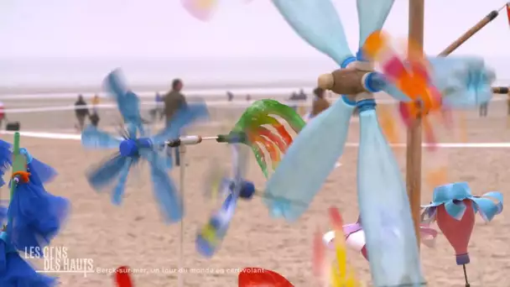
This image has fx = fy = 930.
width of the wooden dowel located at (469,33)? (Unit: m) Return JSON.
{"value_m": 0.02}
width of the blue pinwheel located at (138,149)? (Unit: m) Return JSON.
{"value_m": 0.40}
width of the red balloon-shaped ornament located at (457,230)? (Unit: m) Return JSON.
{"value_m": 0.09}
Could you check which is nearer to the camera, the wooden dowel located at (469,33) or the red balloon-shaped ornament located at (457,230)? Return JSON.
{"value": "wooden dowel"}
